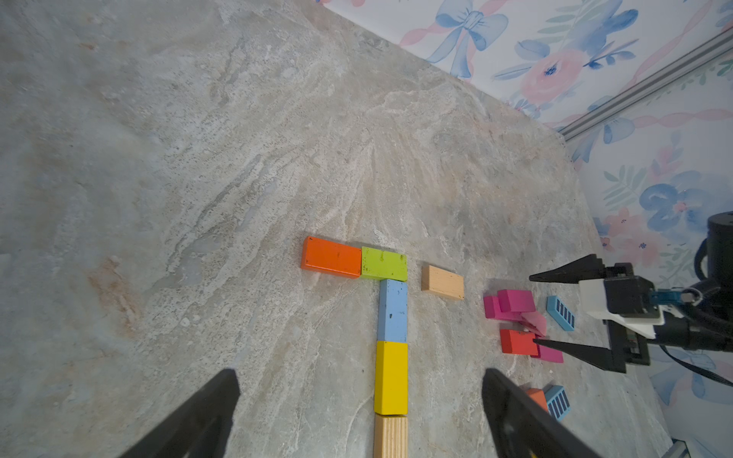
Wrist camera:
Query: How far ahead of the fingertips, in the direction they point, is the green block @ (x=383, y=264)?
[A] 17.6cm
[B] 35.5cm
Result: A
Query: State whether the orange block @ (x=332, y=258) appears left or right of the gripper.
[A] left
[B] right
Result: A
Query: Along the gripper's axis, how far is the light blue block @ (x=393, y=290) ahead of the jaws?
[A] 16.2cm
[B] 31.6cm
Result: A
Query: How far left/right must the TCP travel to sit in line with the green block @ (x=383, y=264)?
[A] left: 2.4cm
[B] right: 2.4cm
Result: B
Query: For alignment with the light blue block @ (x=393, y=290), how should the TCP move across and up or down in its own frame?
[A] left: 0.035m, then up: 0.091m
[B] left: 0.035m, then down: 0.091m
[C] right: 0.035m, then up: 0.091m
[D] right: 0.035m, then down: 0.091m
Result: D
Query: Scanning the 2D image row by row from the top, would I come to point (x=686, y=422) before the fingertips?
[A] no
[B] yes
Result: A
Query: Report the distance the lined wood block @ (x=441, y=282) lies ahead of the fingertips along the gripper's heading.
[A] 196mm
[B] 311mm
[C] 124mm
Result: A
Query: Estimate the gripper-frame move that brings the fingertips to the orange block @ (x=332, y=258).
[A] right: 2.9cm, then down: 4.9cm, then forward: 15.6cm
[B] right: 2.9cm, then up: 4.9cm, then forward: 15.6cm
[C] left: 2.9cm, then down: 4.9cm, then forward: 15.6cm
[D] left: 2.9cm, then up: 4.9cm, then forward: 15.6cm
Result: C
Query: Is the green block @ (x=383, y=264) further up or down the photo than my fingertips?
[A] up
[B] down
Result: A
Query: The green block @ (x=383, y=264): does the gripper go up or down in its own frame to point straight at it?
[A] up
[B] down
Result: B
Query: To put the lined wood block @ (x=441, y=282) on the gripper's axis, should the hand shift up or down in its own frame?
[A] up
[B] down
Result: B
